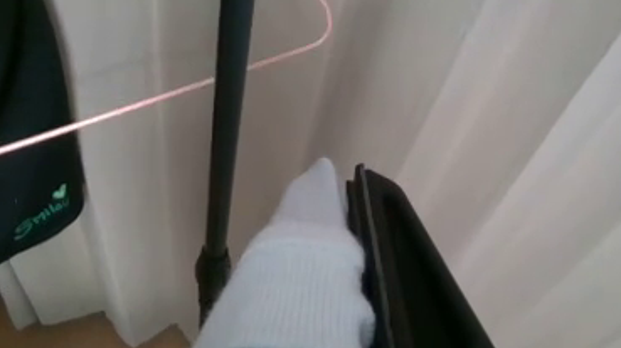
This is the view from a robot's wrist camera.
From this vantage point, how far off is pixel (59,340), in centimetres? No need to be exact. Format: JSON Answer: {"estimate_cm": 122}
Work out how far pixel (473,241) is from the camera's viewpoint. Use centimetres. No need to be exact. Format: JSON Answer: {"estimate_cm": 86}
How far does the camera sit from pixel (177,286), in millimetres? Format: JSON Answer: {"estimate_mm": 1109}
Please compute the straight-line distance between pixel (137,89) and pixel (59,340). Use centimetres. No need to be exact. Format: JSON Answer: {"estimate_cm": 80}
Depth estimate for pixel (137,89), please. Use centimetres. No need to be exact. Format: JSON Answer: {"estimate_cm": 69}
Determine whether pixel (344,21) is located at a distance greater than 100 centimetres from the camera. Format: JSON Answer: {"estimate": false}
